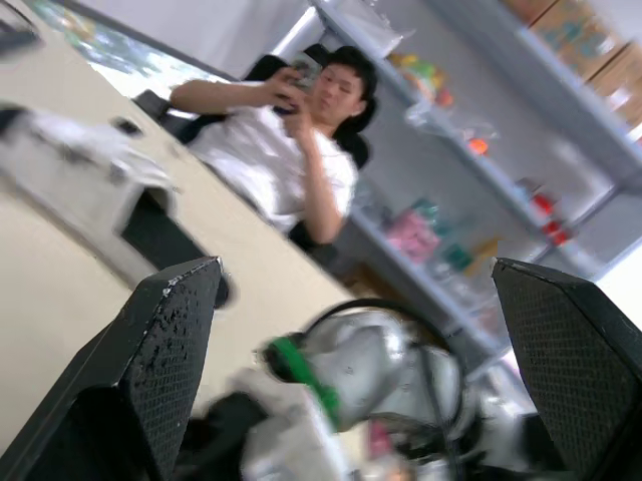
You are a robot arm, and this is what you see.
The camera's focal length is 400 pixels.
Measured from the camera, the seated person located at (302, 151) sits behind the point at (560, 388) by 37 in.
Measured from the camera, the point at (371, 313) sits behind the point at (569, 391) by 7 in.
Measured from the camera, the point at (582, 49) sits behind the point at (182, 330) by 45 in.
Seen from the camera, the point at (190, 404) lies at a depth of 3 in.
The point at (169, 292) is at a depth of 3 in.
